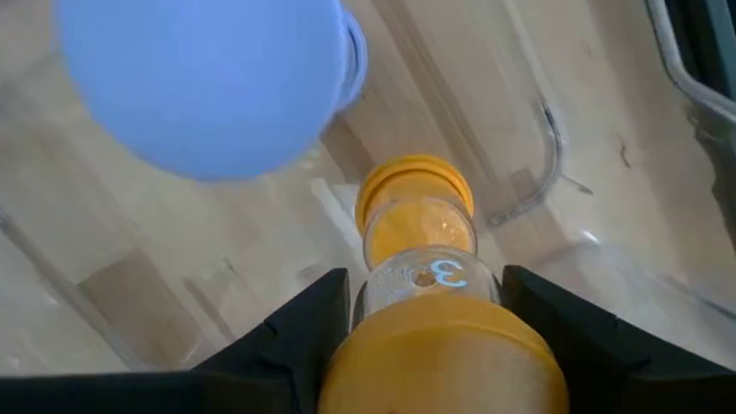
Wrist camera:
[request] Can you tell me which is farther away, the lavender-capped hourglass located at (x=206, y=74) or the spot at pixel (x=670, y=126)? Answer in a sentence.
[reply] Measured from the camera, the farther of the lavender-capped hourglass located at (x=206, y=74) and the spot at pixel (x=670, y=126) is the spot at pixel (x=670, y=126).
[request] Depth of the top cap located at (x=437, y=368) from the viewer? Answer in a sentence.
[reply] The camera is separated from the top cap located at (x=437, y=368) by 5.9 cm.
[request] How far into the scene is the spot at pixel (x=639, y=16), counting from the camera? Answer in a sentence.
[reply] The spot at pixel (x=639, y=16) has a depth from the camera of 14.9 cm.
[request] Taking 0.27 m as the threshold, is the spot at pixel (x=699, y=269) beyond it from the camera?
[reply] no
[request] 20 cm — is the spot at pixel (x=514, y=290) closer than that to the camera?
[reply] yes
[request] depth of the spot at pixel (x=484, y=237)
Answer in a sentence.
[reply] The depth of the spot at pixel (x=484, y=237) is 18.0 cm.
